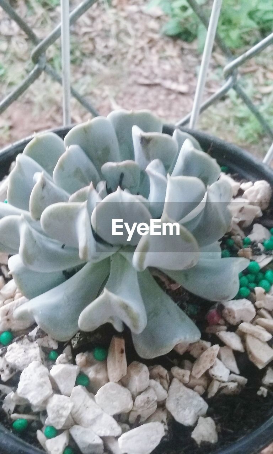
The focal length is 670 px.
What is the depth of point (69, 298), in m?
0.241
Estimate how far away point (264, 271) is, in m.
0.286
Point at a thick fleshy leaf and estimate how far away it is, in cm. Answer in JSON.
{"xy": [65, 302], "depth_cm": 24.0}
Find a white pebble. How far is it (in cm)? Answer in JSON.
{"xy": [92, 414], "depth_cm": 23.9}
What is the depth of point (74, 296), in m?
0.242
